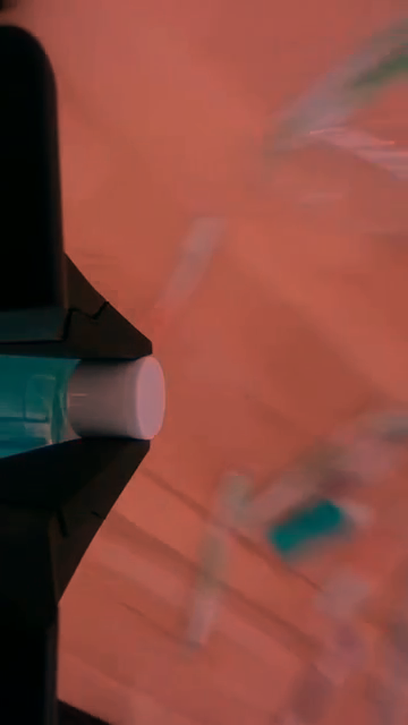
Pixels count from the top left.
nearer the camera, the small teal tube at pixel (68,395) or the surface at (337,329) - The small teal tube at pixel (68,395)
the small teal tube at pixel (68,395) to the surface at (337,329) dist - 0.276 m
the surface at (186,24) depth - 0.262 m
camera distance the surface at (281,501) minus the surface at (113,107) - 0.076 m
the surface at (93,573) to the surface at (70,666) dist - 0.098 m
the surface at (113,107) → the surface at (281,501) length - 0.352 m
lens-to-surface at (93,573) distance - 0.326 m
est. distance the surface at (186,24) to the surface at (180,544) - 0.416 m
